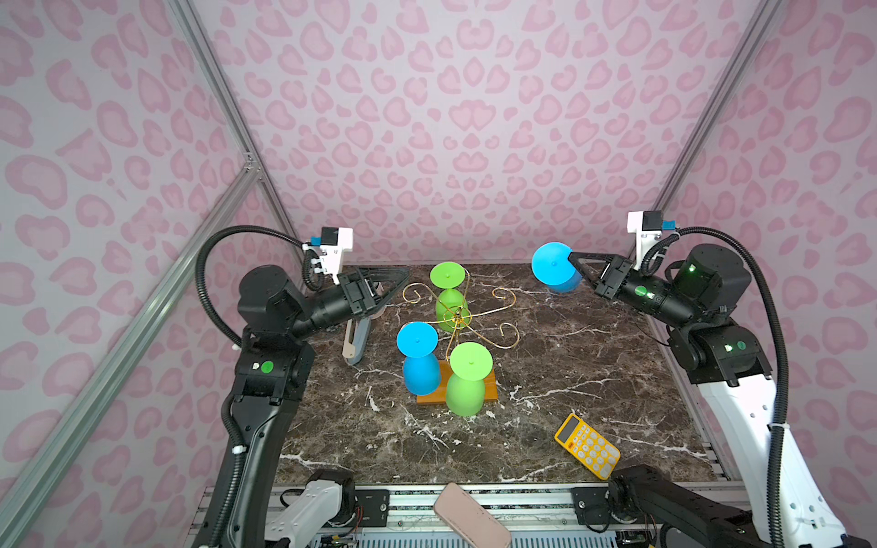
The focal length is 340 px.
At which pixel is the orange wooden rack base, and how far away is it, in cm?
(490, 386), 91.8 cm
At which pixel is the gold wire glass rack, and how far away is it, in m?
(460, 316), 0.687 m
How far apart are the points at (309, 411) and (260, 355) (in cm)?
52.4
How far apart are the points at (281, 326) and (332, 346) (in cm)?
61.4
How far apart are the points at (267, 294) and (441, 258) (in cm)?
85.4
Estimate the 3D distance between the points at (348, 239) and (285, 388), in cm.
22.4
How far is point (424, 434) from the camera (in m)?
0.858
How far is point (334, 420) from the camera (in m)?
0.879
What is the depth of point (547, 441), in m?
0.843
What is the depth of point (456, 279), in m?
0.724
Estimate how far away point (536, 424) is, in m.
0.869
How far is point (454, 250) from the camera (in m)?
1.211
